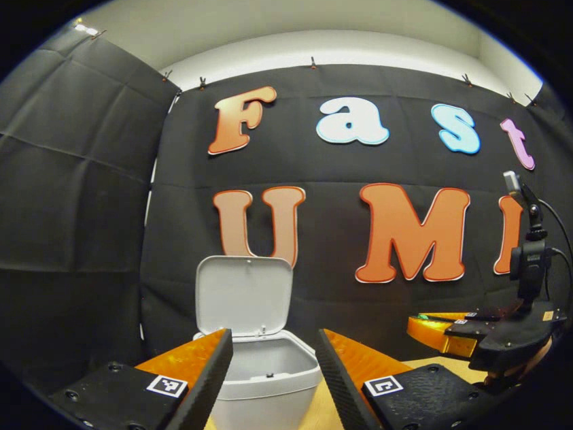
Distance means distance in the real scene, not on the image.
Let me check the distance from point <191, 175> to point <139, 95>. Reply in plain English. Best guess: 20.3 in.
Which is closer to where the photo was taken from, point <191, 175> or point <295, 266>? Reply in plain English. Point <295, 266> is nearer.
Determine whether point <139, 95> or point <105, 108> is closer to the camera. Reply in plain English. It looks like point <105, 108> is nearer.
How far away does point <362, 311> sit from the point where this was shot? Reply in plain English. Somewhere near 23.5 in.
Need depth of point <338, 282> from the camera. Reply in plain English. 24.4 in.
Say whether point <402, 158> is located less than 50 in from the camera that shot this. (yes/no) Yes
Determine the distance from point <295, 266> to point <362, 311>. Reply in plain English. Roughly 11.0 in in a straight line.
